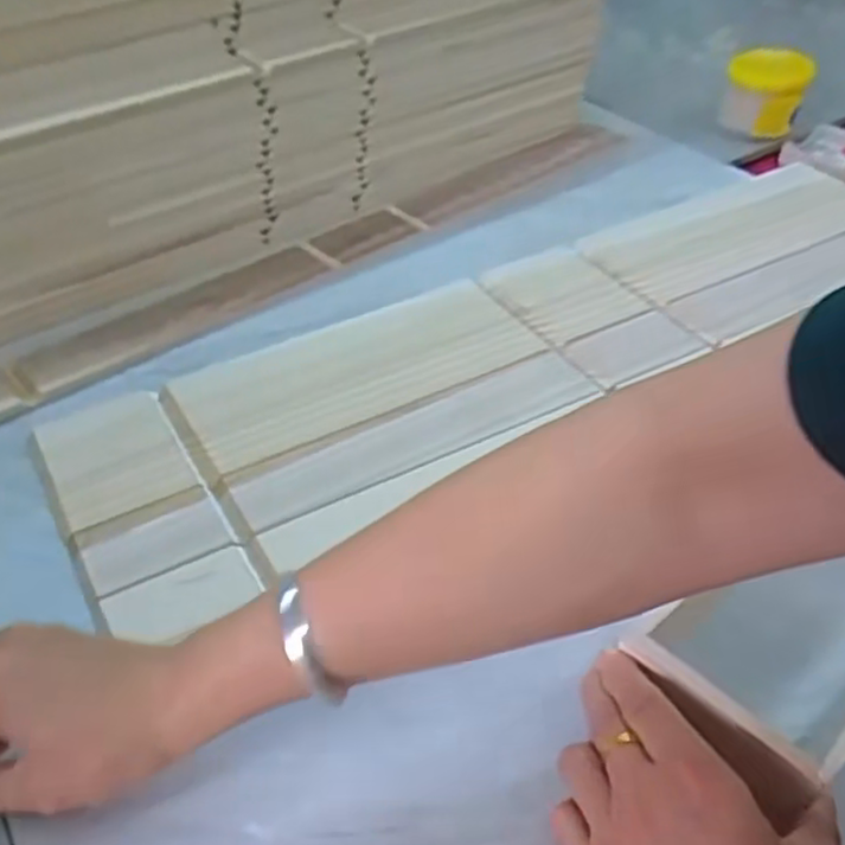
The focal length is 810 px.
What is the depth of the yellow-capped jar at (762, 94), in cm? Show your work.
Endpoints: (725, 77), (815, 77)
True size ~ 9.1 cm
Apparent size = 815 - 725 = 90 px
Depth = focal length * true size / apparent size = 810 * 9.1 / 90 = 81.9 cm
